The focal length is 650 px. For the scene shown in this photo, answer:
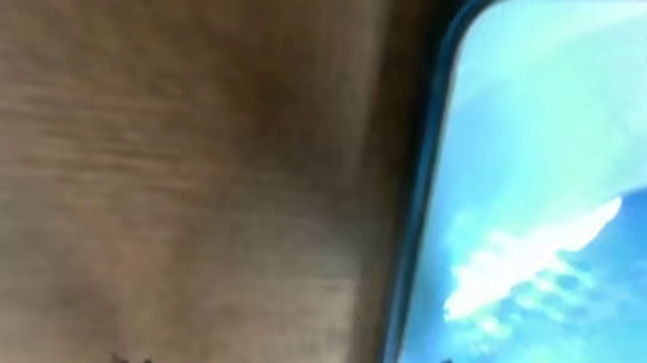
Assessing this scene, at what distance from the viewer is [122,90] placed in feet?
0.262

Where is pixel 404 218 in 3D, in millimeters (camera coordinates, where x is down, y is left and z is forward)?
(5, -12, 97)

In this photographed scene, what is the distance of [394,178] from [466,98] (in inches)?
0.73

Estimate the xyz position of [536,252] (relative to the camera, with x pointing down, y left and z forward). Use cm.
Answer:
(1.0, -3.1, 9.5)

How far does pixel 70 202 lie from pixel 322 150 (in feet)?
0.114

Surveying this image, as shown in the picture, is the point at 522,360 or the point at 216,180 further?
the point at 522,360

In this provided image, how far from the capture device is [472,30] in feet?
0.241

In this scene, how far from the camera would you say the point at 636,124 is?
0.083 metres

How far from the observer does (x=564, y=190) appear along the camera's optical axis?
8.8cm

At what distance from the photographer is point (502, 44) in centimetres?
7.5

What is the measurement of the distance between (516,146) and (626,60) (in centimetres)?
1.6

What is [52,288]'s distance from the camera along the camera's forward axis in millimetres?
95

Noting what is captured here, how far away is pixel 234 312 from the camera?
10.2cm

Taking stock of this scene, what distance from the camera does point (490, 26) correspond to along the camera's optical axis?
0.073 meters

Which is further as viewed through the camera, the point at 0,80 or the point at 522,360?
the point at 522,360

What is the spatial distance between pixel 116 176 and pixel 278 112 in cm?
2.3

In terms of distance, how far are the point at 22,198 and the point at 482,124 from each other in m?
0.061

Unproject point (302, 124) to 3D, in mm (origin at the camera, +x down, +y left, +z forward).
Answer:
(-8, 3, 86)

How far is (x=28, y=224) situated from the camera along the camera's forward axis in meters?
0.088

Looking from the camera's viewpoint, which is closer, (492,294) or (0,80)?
(0,80)
